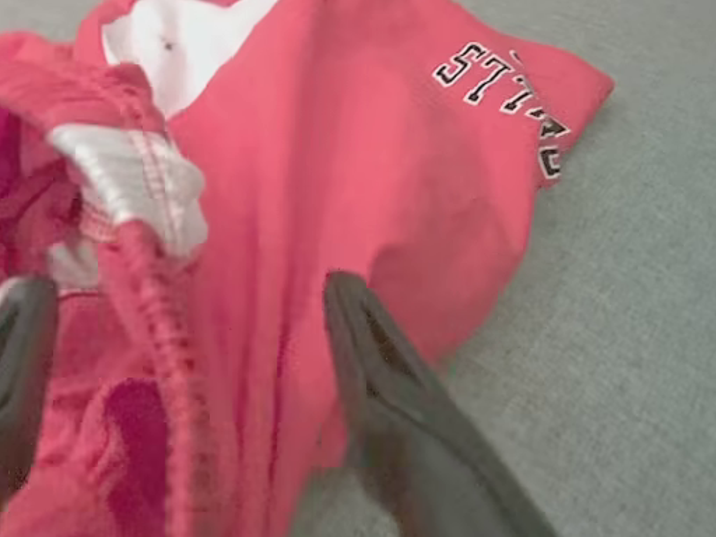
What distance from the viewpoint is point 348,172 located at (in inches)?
6.44

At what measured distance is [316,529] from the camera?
0.152m

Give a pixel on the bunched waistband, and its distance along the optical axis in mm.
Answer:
(146, 292), 94 mm

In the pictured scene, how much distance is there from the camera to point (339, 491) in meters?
0.159

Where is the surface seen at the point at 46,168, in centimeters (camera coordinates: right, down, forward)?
(-7.2, -2.4, 14.9)

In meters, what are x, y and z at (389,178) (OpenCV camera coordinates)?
(0.007, -0.021, 0.162)

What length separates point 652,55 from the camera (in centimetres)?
34.1

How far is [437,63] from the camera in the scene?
0.782 ft

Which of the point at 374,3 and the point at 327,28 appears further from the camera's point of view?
the point at 374,3

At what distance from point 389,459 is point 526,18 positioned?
303mm

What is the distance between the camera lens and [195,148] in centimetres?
16.2

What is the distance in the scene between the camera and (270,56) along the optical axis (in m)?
0.186

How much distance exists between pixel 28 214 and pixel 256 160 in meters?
0.059

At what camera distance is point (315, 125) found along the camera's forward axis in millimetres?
174

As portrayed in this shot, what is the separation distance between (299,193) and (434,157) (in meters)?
0.042

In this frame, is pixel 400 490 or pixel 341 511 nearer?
pixel 400 490

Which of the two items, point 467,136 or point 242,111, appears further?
point 467,136

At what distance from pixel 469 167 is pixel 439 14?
0.300ft
